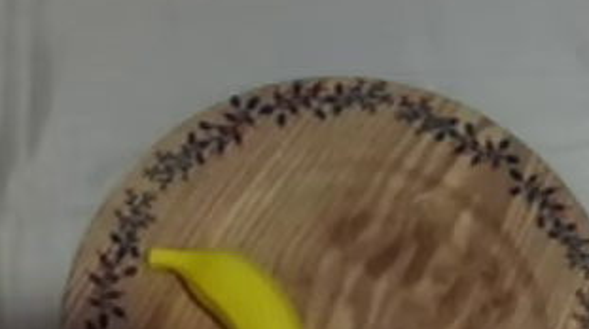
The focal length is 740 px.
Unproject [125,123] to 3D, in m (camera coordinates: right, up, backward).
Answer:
(-0.109, 0.027, -0.467)

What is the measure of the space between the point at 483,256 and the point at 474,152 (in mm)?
65

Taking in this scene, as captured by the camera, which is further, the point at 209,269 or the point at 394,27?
the point at 394,27

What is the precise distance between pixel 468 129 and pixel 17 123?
0.289 m

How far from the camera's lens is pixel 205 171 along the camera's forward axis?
1.447 ft

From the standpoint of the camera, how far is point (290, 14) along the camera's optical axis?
51.0 centimetres

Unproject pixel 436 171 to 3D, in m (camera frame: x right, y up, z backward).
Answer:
(0.086, -0.004, -0.438)

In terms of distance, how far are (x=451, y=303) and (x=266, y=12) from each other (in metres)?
0.239

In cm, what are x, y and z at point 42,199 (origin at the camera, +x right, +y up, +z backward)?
(-15.8, -2.1, -44.1)

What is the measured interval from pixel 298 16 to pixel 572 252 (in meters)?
0.246

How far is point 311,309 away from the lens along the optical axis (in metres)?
0.410

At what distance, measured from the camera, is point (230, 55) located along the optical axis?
0.494 metres

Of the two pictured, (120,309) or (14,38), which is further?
(14,38)

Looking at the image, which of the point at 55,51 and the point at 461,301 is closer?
the point at 461,301

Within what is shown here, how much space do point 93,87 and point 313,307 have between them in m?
0.204

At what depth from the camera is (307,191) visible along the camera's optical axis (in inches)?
17.20

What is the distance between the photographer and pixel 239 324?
0.397m

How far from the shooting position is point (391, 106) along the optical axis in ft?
1.478

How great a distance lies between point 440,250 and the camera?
16.66 inches

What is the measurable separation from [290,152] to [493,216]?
128 mm

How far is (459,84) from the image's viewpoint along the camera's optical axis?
1.613ft
